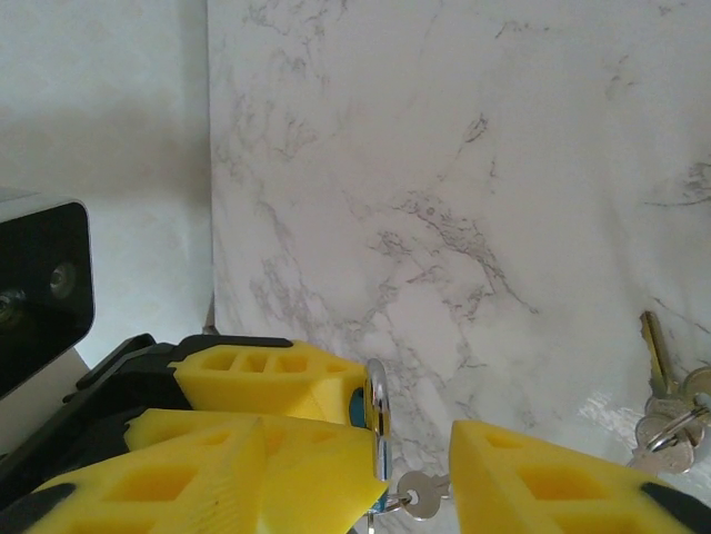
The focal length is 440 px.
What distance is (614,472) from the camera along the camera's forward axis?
0.067 metres

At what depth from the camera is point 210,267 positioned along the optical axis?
689mm

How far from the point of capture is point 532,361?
0.169 metres

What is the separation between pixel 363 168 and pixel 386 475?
186 millimetres

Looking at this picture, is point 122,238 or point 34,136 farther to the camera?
point 122,238

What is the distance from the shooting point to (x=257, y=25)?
0.388 m

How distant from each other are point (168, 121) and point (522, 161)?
0.570 m

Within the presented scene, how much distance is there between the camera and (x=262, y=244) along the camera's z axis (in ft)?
1.399

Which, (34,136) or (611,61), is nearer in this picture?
(611,61)

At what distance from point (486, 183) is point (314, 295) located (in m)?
0.184

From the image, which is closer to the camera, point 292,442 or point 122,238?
point 292,442

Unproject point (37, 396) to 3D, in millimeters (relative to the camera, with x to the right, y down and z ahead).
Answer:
(-95, 37, 129)

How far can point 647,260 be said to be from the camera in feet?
0.427

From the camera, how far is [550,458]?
0.234 ft

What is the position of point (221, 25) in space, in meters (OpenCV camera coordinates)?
(-0.148, -0.271, 0.479)

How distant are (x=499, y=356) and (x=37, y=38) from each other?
621mm

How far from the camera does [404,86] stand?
22.0 cm
